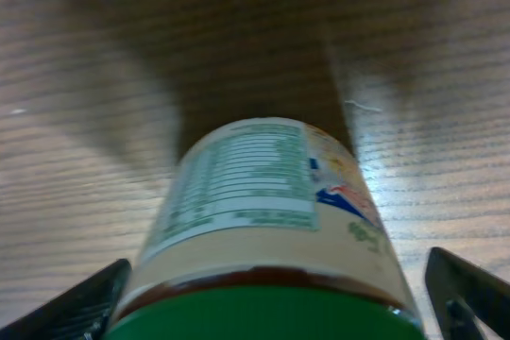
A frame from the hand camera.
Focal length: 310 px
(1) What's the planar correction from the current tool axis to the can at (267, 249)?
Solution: left: 0.1 cm, up: 3.8 cm
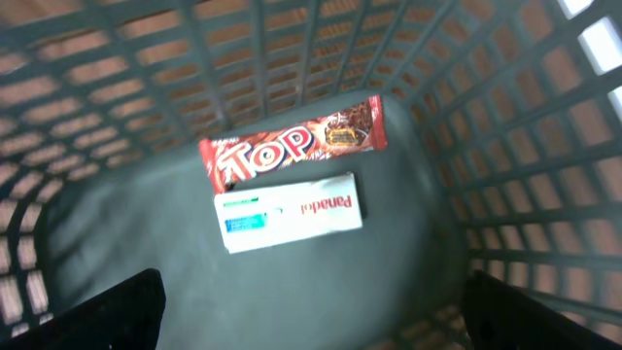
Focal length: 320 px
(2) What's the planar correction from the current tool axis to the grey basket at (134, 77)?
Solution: left: 10.3 cm, up: 4.3 cm
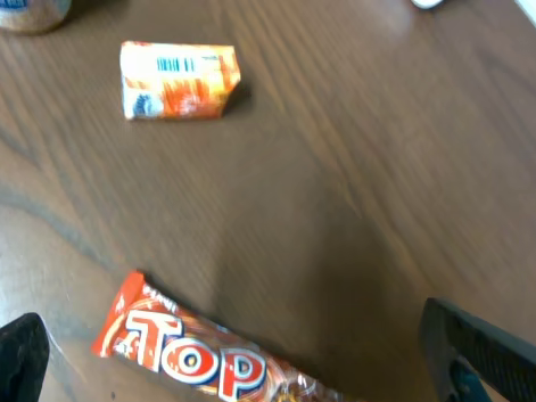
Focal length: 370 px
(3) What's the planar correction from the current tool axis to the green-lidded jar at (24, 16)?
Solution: left: 13.4 cm, up: 8.3 cm
